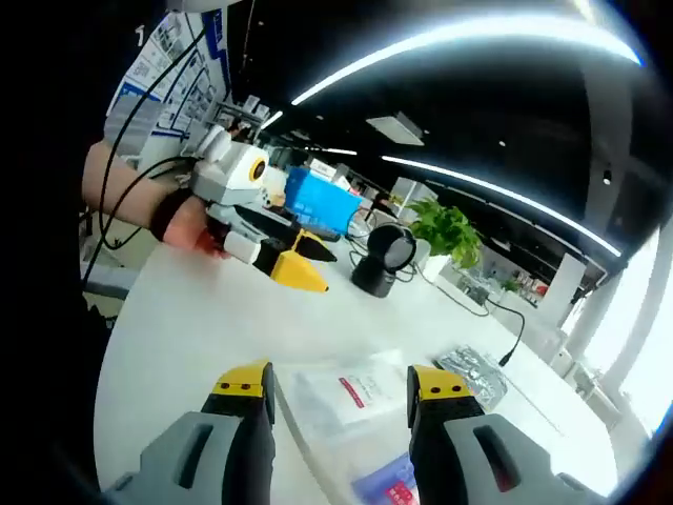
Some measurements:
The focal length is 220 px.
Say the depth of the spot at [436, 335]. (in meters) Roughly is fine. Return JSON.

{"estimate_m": 0.38}

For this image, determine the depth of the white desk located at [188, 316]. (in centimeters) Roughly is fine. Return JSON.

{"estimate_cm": 15}

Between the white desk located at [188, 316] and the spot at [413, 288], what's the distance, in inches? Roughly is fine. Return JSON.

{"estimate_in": 22}

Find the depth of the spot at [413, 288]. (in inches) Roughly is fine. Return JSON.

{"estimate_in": 24}

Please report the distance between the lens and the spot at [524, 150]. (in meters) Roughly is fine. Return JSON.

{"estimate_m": 2.08}

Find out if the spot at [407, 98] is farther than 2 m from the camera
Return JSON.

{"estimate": true}

